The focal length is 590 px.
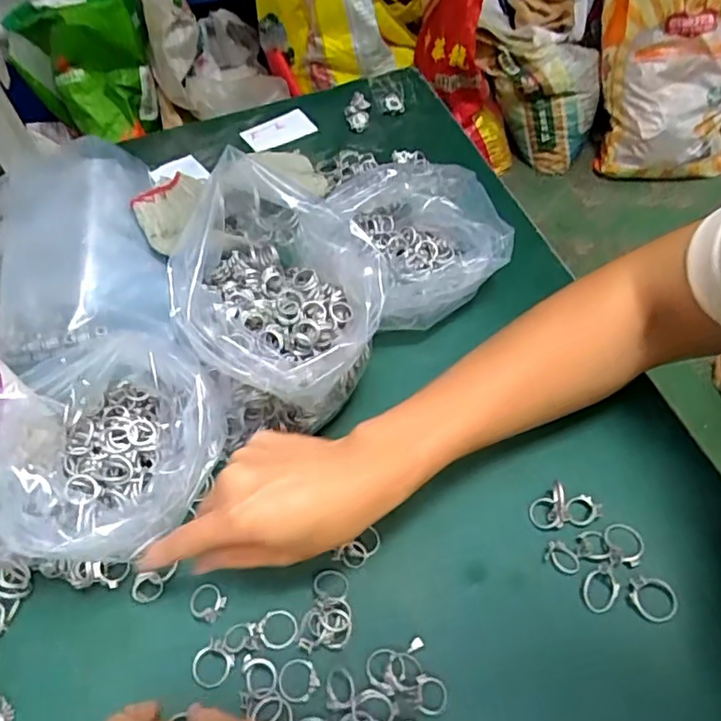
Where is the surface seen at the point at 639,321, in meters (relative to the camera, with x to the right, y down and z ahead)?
(0.165, -0.023, 0.351)

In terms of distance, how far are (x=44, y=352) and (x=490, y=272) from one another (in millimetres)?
364

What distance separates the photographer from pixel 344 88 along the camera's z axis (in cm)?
69.4

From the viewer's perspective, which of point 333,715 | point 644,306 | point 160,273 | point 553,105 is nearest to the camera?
point 333,715

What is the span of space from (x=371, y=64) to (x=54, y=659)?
4.889 ft

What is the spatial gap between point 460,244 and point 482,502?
0.710 ft

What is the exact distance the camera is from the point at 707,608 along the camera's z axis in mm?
349

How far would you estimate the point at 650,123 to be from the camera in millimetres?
1604

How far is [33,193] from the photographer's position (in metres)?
0.545

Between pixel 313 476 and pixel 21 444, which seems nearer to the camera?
pixel 313 476

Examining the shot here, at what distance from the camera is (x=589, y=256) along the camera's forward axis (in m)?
1.577

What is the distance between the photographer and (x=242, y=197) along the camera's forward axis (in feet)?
1.322

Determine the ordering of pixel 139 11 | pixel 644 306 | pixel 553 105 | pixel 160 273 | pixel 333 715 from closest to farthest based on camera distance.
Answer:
pixel 333 715 → pixel 644 306 → pixel 160 273 → pixel 139 11 → pixel 553 105

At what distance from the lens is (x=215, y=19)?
1.587 meters

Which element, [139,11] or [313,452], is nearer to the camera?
[313,452]

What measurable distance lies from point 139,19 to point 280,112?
35.34 inches

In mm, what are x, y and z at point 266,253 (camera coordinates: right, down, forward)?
(-69, -79, 436)

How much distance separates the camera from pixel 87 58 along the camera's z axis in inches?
52.36

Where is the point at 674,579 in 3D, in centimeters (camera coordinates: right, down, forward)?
(19.1, 13.3, 36.0)

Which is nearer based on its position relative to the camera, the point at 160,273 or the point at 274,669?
the point at 274,669

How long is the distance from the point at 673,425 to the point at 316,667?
0.920 feet

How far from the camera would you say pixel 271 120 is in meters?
0.681

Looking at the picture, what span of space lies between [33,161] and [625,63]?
5.134ft
